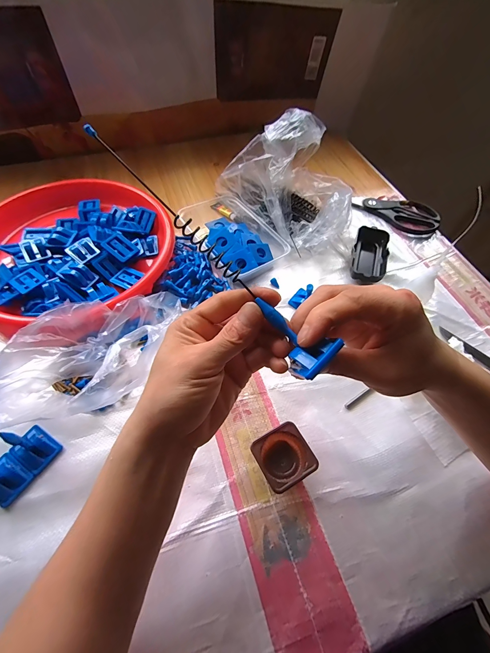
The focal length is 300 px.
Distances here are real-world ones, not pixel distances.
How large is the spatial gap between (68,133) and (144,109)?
16.5cm

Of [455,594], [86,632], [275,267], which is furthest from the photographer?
[275,267]

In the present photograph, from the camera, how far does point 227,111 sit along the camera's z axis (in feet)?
2.195

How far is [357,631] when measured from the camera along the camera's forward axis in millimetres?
252

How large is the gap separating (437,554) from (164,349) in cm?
32.0

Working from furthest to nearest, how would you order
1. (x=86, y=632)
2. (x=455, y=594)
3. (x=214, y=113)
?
(x=214, y=113) → (x=455, y=594) → (x=86, y=632)

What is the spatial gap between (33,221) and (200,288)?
0.321 m

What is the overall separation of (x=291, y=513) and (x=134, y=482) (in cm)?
17.3

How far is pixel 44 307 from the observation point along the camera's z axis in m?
0.387

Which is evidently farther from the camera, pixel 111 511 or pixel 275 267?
pixel 275 267

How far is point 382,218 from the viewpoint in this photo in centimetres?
55.0

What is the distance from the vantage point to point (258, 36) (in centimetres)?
58.1

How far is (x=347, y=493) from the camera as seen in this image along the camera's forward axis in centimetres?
30.9

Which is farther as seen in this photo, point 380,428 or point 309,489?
point 380,428

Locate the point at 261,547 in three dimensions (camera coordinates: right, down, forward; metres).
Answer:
(0.015, 0.209, 0.283)

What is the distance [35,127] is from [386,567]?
88.1 cm

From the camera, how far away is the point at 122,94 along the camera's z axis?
618 millimetres

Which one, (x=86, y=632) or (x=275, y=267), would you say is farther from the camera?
(x=275, y=267)

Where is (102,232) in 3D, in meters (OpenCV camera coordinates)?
(-0.221, -0.145, 0.462)

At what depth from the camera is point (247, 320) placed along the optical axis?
20.6cm

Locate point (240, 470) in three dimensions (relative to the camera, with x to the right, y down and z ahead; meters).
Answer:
(-0.005, 0.153, 0.318)

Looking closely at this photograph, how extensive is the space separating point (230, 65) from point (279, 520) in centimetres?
79.4

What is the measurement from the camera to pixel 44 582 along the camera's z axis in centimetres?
18.7
